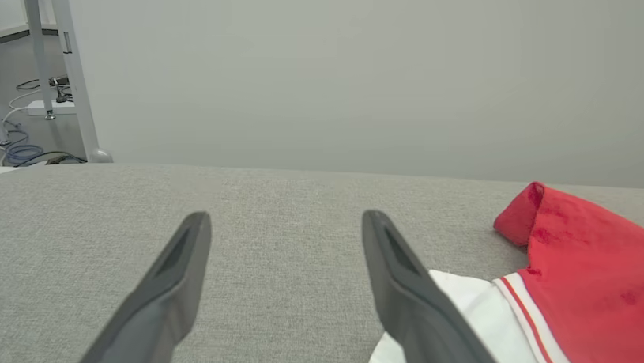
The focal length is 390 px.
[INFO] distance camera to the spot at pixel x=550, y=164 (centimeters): 72
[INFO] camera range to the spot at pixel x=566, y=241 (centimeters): 31
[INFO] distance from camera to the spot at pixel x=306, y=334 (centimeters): 24
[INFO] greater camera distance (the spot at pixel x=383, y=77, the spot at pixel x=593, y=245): spot at pixel x=383, y=77
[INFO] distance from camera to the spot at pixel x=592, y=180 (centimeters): 74
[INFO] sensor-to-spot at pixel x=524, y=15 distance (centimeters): 59
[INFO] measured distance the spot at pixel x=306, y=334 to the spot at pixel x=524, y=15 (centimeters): 57
